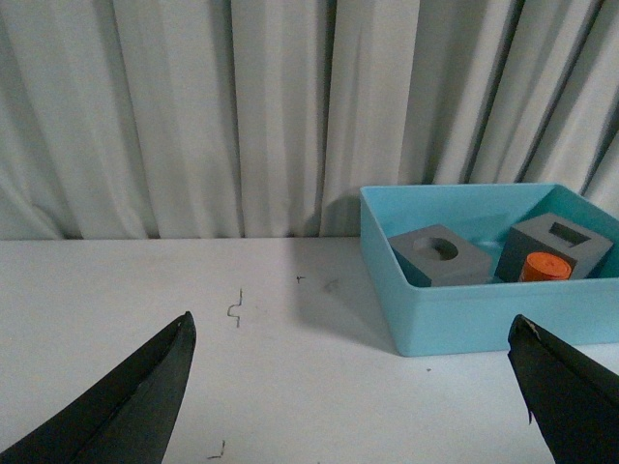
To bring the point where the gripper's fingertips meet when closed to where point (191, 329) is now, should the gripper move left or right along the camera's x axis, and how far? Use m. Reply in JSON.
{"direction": "left", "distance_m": 0.040}

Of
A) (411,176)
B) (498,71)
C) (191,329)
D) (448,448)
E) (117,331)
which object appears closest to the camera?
(191,329)

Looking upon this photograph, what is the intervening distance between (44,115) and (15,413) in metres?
0.350

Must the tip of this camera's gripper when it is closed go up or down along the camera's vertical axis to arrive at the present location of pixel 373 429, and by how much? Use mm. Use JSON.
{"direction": "down", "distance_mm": 153}

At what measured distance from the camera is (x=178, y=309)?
48.1 cm

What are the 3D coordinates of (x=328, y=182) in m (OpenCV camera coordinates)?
(0.028, -0.081, 0.561)

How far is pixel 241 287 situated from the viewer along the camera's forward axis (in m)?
0.517

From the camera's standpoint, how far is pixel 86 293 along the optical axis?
1.648 feet

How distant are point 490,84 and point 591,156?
208mm

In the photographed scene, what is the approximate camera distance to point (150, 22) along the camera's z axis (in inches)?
17.14

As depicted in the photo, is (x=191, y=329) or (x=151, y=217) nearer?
(x=191, y=329)

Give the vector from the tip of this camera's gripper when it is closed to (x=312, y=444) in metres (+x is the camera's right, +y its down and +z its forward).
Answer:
(-0.006, 0.160, 0.235)

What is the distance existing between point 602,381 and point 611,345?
478 millimetres

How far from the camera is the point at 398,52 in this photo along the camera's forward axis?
1.523 ft

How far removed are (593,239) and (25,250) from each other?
793 mm

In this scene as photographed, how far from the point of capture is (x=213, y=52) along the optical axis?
0.464 m

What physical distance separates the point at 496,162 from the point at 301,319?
1.196 feet

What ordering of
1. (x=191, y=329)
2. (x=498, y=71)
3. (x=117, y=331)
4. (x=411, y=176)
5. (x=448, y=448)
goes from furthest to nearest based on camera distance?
(x=411, y=176), (x=498, y=71), (x=117, y=331), (x=448, y=448), (x=191, y=329)

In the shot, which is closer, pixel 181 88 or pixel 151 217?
pixel 181 88

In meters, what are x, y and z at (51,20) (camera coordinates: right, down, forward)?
(-0.290, -0.244, 0.430)

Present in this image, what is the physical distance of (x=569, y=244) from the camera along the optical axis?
0.470m

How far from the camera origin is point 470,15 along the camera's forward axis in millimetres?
458

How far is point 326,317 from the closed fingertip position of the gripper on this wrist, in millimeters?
378

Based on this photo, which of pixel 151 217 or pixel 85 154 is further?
pixel 151 217

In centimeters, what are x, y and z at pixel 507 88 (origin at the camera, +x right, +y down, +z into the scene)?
(26.1, -19.7, 50.5)

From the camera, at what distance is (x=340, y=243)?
613 millimetres

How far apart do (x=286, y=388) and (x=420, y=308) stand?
0.154 meters
